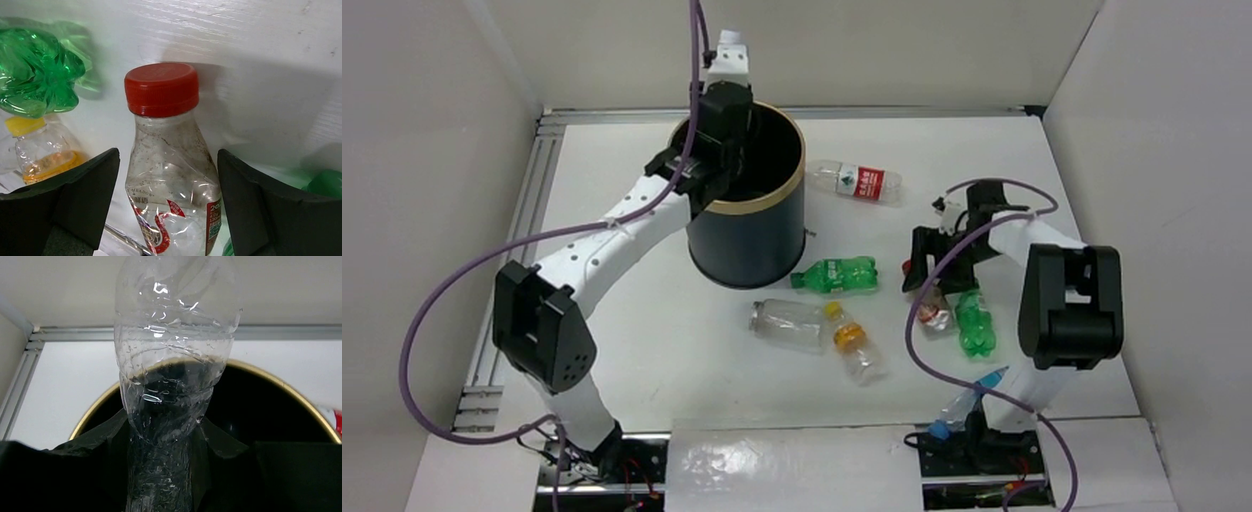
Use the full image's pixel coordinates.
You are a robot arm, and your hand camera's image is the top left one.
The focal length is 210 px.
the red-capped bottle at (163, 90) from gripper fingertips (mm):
62
